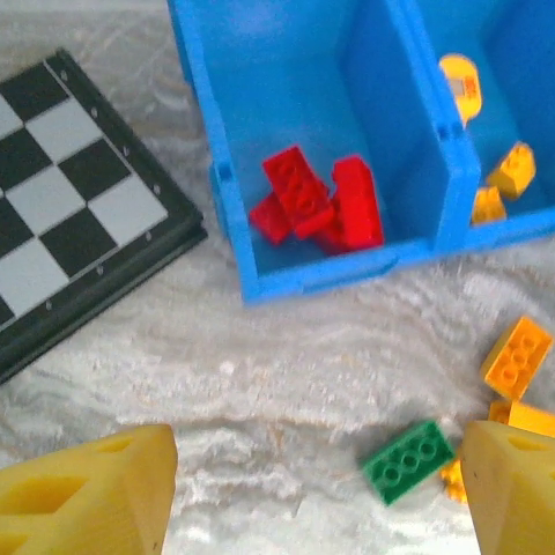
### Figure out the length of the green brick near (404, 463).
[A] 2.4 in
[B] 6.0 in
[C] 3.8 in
A

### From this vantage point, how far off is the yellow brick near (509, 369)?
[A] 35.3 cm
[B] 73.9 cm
A

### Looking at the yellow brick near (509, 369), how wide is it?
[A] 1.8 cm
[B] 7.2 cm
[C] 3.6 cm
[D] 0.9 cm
C

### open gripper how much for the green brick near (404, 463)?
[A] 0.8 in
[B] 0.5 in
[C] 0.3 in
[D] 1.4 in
D

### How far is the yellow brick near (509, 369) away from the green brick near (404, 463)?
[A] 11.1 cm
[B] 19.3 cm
A

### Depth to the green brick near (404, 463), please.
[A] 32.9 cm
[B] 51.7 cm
A

